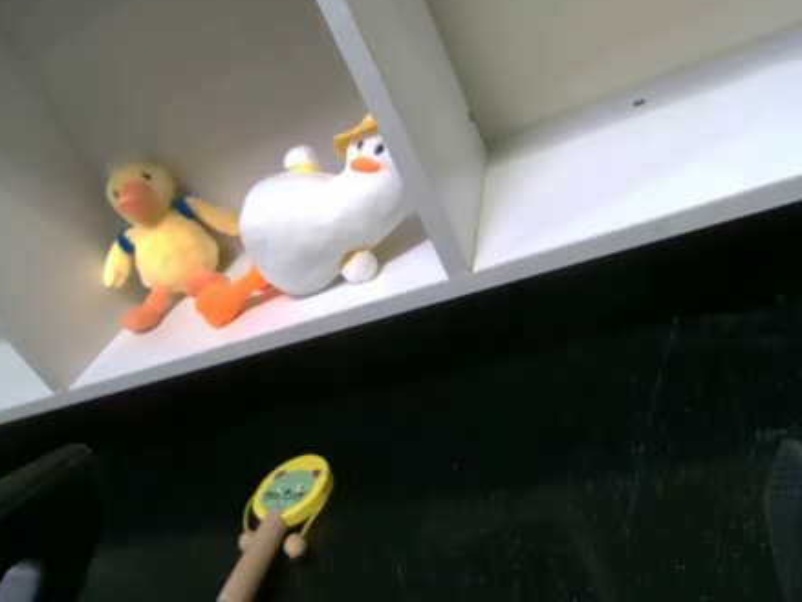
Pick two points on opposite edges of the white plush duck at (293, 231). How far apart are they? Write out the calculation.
Real size ≈ 7.4 cm
Edge pixels: (269, 177), (320, 289)
Apparent size = sqrt((320 - 269)^2 + (289 - 177)^2) = 123 px
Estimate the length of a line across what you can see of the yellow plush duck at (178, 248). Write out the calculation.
Real size ≈ 8.3 cm
Edge pixels: (111, 245), (216, 250)
Apparent size = sqrt((216 - 111)^2 + (250 - 245)^2) = 105 px
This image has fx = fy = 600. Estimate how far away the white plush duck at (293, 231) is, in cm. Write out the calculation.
Depth = focal length * real size / apparent size = 600 * 7.4 / 123 = 36.1 cm
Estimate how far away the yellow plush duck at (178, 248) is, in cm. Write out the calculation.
Depth = focal length * real size / apparent size = 600 * 8.3 / 105 = 47.4 cm
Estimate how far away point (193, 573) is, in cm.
34.9
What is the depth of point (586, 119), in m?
0.420
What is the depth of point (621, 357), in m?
0.340
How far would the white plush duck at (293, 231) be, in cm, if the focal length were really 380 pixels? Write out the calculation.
Depth = focal length * real size / apparent size = 380 * 7.4 / 123 = 22.9 cm
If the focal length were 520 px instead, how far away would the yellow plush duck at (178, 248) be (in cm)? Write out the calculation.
Depth = focal length * real size / apparent size = 520 * 8.3 / 105 = 41.1 cm
